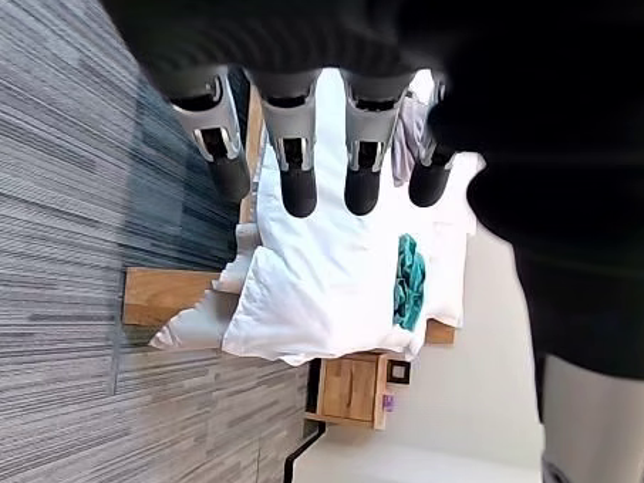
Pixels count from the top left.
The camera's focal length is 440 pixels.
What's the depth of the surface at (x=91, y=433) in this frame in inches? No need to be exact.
The depth is 35 inches.
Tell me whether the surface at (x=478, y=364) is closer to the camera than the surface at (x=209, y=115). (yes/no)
no
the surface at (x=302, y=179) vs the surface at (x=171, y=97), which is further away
It would be the surface at (x=302, y=179).
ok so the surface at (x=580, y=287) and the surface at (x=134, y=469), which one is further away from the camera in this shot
the surface at (x=134, y=469)
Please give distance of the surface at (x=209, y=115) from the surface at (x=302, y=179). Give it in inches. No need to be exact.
roughly 2 inches
